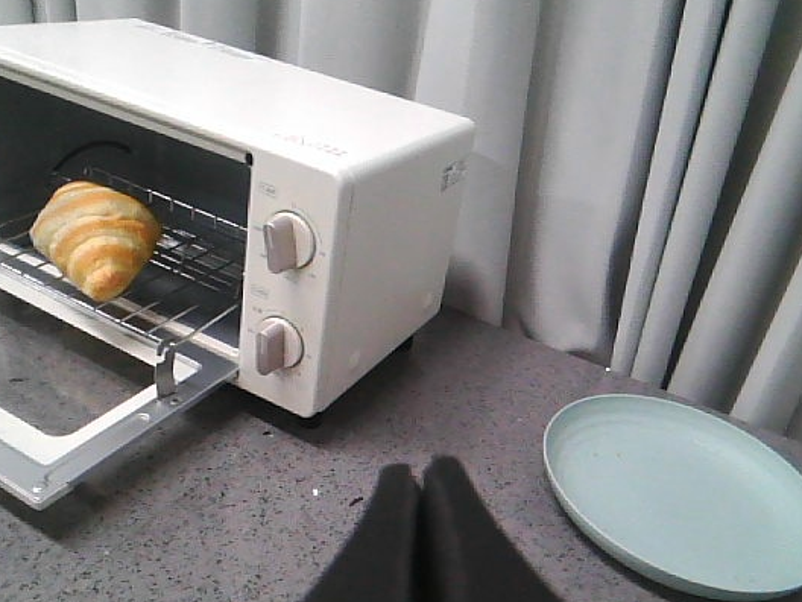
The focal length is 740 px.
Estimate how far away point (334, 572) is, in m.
0.082
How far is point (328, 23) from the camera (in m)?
0.697
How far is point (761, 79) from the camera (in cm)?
59.6
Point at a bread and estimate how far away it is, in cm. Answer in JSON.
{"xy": [94, 231], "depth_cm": 51.0}
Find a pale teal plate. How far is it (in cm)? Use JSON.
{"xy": [679, 493], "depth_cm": 54.8}
